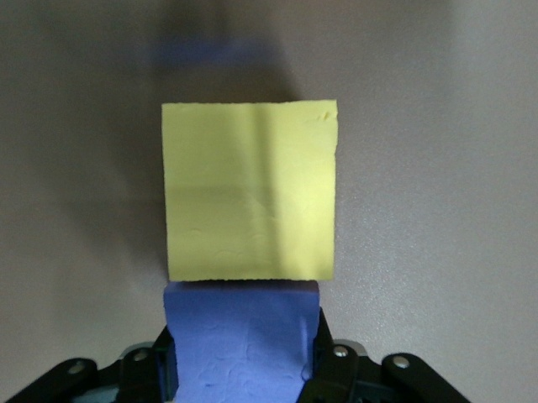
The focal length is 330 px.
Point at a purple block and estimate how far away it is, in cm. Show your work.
Position in the image: (244, 335)
Endpoints: (175, 341), (313, 341)
Apparent span = 313 - 175 = 138 px
Physical span ≈ 5.3 cm
Depth = focal length * physical span / apparent span = 330 * 5.3 / 138 = 12.7 cm
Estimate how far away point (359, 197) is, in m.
0.172
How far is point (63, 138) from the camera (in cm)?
17.2
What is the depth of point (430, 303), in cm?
18.0
